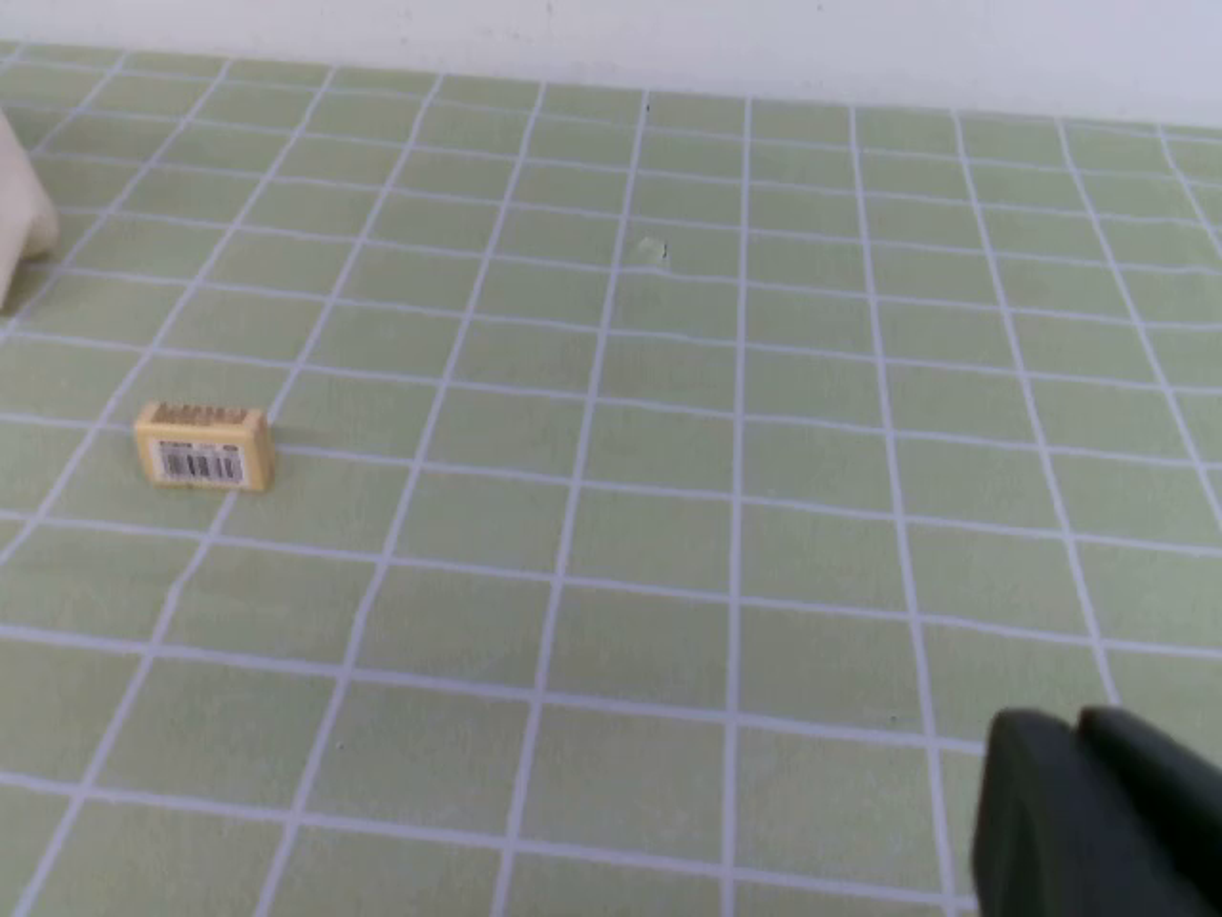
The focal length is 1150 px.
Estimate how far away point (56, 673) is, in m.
0.29
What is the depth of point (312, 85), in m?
0.54
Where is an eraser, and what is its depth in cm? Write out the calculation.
Location: (188, 444)
Edge pixels: (202, 485), (206, 405)
Span in pixels = √((206 − 202)² + (485 − 405)²) = 80 px
True span ≈ 2.4 cm
Distance = focal length × true span / span in pixels = 1150 × 2.4 / 80 = 34.5 cm
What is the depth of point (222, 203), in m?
0.46
